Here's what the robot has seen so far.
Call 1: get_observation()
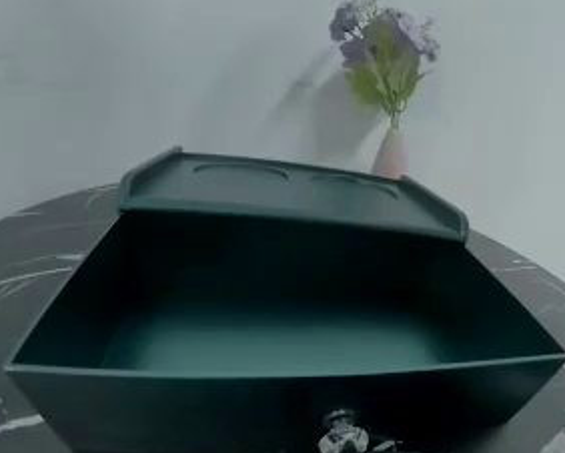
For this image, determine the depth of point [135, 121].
57.5 centimetres
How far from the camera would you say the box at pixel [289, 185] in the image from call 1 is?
26.7 centimetres
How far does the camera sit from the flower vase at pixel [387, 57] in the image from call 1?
40.7 centimetres
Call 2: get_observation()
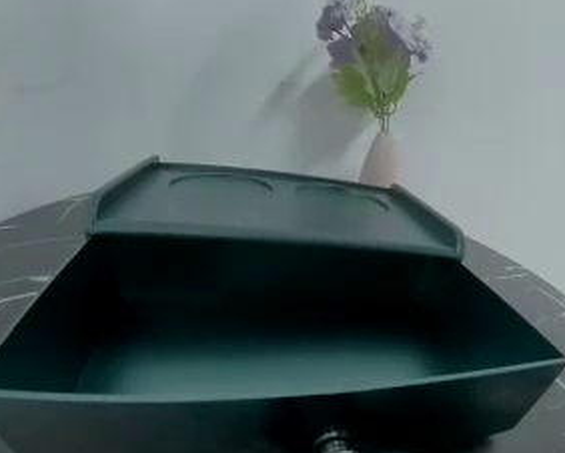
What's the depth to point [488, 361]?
15.2 centimetres
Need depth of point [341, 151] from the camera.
56.5 centimetres
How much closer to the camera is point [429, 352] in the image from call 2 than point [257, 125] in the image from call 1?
39.4 centimetres
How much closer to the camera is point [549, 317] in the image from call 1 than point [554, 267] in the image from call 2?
25.1 centimetres
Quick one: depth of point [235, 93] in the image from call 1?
57.2 centimetres
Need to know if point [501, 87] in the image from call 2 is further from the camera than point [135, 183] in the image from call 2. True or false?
true
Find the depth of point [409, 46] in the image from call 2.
37.6 centimetres
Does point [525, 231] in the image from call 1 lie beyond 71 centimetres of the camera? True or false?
false
